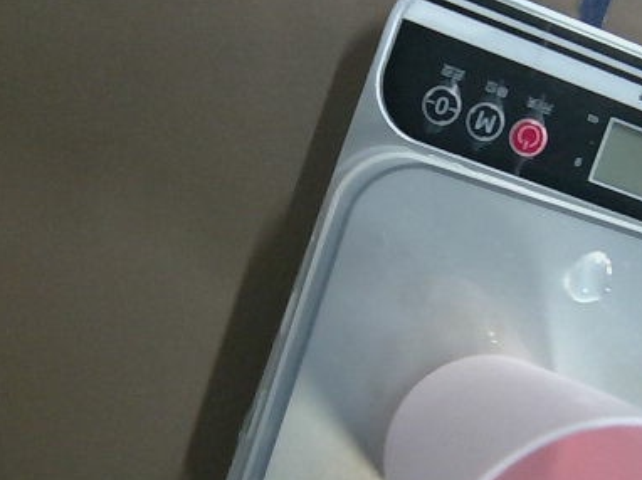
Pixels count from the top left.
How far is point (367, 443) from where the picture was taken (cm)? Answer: Approx. 23.6 centimeters.
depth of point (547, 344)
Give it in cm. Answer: Approx. 23.5 centimeters.
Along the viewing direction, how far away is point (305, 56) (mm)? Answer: Approx. 245 millimeters.
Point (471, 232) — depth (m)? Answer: Approx. 0.229 meters.
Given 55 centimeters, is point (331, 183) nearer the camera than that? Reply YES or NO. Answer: YES.
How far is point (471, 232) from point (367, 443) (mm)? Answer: Approx. 71 millimeters.
